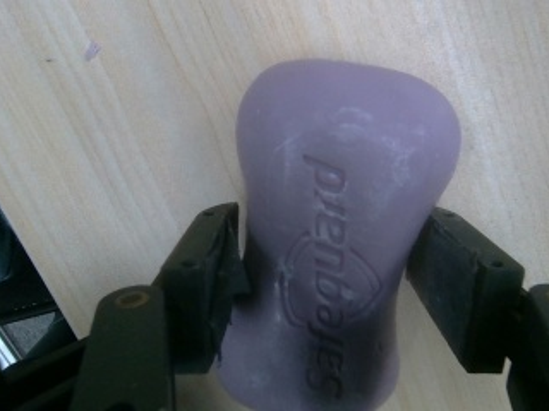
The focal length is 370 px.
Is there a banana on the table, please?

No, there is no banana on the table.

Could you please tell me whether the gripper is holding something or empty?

Holding something

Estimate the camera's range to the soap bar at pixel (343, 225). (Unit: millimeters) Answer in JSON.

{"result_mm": 85}

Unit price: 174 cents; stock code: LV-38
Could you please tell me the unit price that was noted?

174 cents

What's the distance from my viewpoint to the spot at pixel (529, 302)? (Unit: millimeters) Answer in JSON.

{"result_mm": 63}

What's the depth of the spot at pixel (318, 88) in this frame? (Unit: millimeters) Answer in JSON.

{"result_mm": 84}

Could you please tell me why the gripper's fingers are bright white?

They're actually black.

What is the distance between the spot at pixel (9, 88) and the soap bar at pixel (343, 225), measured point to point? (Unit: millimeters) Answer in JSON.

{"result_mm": 106}

